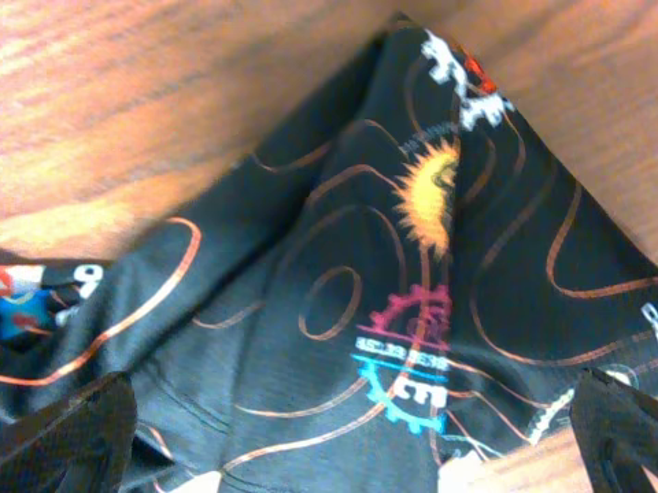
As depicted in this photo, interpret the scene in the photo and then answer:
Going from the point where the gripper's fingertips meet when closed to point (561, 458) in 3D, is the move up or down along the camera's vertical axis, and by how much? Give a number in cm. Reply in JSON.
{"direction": "down", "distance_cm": 5.1}

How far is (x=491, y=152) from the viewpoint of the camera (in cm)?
14.8

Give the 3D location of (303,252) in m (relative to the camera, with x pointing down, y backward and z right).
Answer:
(0.002, -0.147, -0.008)

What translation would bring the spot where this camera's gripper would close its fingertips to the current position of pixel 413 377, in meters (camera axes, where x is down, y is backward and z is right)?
(0.005, -0.038, 0.021)

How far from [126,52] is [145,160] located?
4.3 centimetres

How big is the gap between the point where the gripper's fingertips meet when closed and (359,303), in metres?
0.047

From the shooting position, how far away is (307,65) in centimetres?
17.4

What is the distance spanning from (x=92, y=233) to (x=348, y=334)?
11.4cm

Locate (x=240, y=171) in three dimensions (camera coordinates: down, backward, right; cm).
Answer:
(-2.7, -16.5, -3.2)

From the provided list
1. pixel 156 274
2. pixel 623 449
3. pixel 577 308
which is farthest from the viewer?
pixel 156 274

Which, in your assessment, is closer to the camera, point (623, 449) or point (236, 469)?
point (623, 449)

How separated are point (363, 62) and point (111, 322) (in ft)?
0.434

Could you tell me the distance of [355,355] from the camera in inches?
5.38

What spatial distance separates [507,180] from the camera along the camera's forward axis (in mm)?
147

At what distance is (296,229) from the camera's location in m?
0.151

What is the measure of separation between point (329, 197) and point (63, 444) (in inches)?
3.85

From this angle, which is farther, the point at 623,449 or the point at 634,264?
the point at 634,264

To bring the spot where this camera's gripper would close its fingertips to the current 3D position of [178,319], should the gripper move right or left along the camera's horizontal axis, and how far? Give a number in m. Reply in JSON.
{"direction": "left", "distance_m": 0.056}

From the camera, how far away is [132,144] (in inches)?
7.04

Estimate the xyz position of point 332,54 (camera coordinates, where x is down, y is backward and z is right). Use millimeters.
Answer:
(-75, -173, 2)

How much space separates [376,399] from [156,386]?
74 millimetres

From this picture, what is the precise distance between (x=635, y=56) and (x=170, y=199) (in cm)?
19.1

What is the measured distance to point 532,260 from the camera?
0.467 feet

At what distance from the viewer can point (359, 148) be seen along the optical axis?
147 mm

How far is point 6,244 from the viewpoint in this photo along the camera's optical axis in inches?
7.22

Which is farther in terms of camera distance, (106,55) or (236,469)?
(106,55)

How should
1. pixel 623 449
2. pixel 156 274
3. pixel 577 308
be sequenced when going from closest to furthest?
pixel 623 449 → pixel 577 308 → pixel 156 274
